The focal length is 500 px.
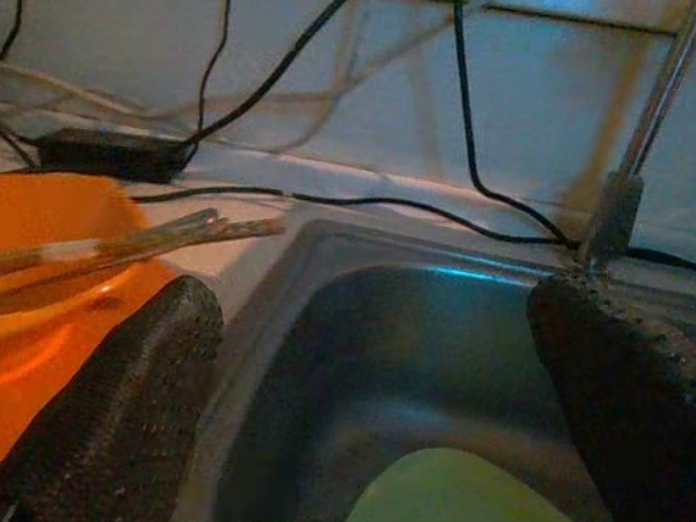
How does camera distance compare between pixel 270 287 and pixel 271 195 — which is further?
pixel 271 195

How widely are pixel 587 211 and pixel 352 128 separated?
0.782 ft

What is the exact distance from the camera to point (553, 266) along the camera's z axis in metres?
0.446

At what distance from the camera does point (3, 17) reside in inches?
19.34

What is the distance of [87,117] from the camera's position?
1.692 ft

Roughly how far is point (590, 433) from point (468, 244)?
0.395 metres

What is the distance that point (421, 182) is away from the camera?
494 millimetres

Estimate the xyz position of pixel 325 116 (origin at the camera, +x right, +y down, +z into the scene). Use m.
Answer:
(-0.022, -0.140, 0.478)

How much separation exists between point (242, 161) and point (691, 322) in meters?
0.429

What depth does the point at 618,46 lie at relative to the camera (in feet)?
1.329

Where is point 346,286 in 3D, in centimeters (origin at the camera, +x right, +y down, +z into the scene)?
(-0.2, 2.0, 39.3)

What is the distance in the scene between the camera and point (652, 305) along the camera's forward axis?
412mm

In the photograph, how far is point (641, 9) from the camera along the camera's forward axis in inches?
15.28

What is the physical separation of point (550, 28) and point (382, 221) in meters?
0.216

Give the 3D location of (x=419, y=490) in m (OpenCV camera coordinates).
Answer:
(0.057, 0.184, 0.394)

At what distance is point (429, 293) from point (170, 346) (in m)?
0.361

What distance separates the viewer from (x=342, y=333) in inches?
15.79

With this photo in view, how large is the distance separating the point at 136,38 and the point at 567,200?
44.2 cm

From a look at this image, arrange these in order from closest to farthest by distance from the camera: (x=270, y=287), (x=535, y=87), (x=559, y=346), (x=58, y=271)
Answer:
1. (x=559, y=346)
2. (x=58, y=271)
3. (x=270, y=287)
4. (x=535, y=87)

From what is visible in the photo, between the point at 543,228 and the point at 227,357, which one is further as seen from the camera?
the point at 543,228

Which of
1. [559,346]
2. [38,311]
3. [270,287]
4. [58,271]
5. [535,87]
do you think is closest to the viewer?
[559,346]

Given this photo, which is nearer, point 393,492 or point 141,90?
point 393,492

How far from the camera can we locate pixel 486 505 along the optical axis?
39.3 cm
